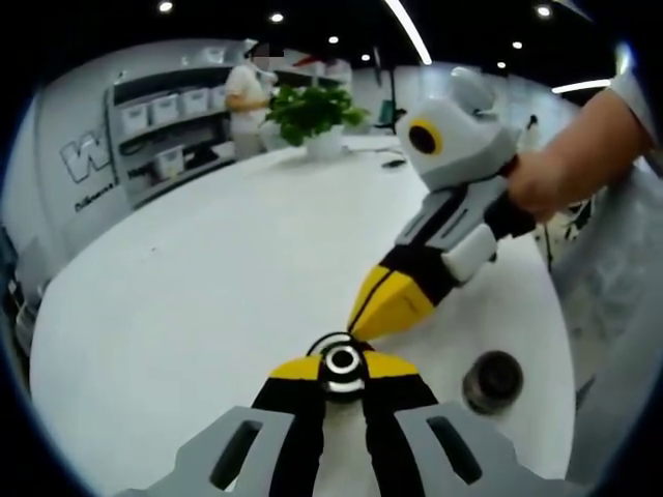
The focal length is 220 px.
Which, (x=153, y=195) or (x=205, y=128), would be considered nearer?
(x=153, y=195)

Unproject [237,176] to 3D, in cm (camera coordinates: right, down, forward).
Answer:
(-36.0, -27.9, 69.3)

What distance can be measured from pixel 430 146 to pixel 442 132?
0.016 meters

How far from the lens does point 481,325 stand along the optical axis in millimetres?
147

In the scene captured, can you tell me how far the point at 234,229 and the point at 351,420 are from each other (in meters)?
0.314

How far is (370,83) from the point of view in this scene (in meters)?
3.824

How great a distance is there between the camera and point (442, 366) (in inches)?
4.96

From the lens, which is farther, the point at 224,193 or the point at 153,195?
the point at 153,195

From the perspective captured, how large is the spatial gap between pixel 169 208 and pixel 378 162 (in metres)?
0.673

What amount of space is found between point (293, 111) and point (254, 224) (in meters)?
0.507

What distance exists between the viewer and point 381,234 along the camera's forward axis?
0.899ft

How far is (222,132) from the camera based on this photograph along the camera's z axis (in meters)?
2.134

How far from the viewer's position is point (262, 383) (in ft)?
0.410

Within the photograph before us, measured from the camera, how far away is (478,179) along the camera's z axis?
121 mm

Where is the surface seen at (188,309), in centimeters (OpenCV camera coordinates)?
(-15.5, 5.6, 18.3)

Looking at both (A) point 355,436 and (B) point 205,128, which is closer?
(A) point 355,436

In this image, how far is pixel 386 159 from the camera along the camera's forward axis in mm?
687

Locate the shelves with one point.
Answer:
[156,135]

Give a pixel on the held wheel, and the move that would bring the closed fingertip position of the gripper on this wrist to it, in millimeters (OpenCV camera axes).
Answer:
(344,361), offset (0, 6, 7)
